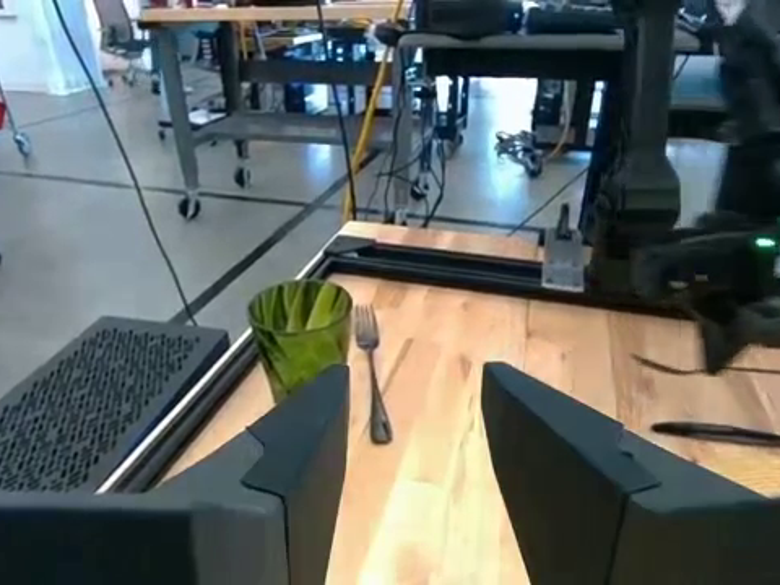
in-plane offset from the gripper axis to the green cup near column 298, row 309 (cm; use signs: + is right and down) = [-8, 12]
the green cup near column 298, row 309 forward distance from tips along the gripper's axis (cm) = 36
